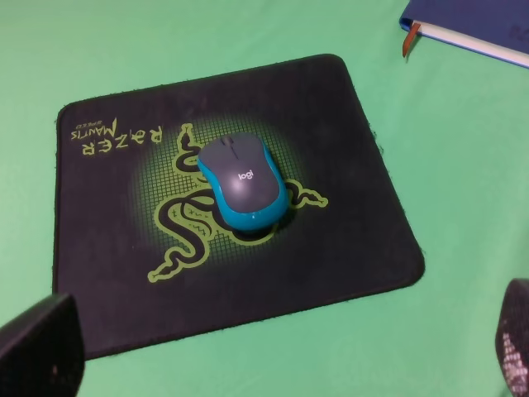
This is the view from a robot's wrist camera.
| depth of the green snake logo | 39.1cm. |
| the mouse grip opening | 5.1cm. |
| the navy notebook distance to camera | 45.6cm. |
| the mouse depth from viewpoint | 37.3cm. |
